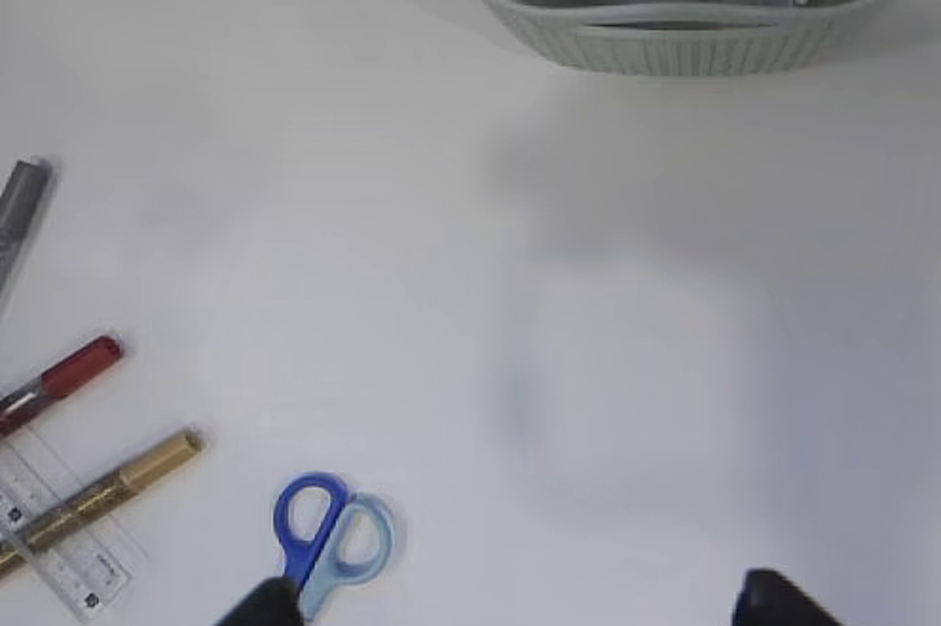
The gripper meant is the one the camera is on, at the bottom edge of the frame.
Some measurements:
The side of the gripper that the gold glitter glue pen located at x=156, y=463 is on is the left.
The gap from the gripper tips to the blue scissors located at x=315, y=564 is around 11 in.
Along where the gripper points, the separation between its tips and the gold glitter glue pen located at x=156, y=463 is 10 in.
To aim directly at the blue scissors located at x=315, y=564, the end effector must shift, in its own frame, down.
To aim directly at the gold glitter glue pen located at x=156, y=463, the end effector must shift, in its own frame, down.
